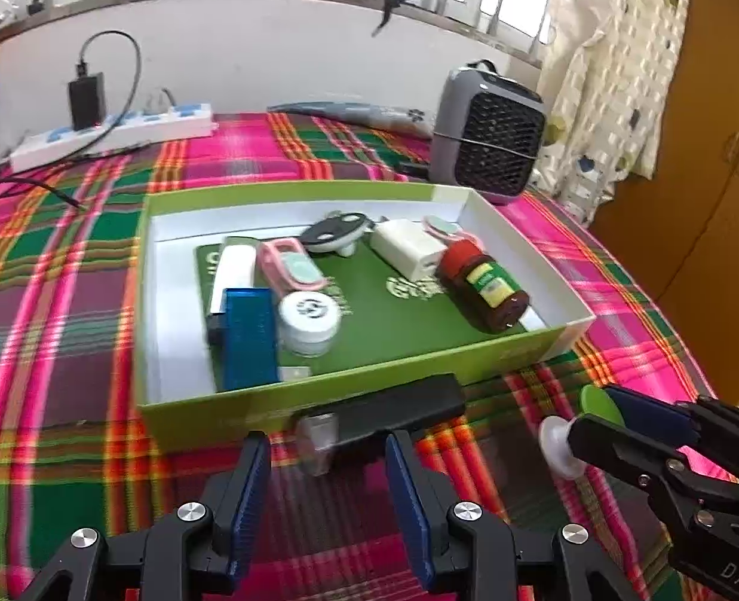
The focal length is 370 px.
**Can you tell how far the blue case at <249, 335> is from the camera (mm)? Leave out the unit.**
142

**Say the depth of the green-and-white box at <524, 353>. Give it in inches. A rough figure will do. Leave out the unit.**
7

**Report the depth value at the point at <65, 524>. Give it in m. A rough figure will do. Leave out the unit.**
0.08

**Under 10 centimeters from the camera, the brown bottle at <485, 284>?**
No

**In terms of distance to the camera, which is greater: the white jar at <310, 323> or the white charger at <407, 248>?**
white charger

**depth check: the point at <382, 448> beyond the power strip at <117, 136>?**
No

